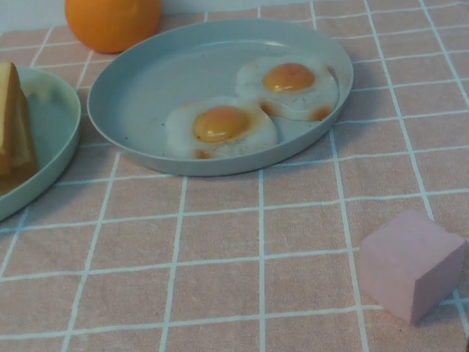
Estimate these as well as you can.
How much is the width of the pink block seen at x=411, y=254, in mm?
50 mm
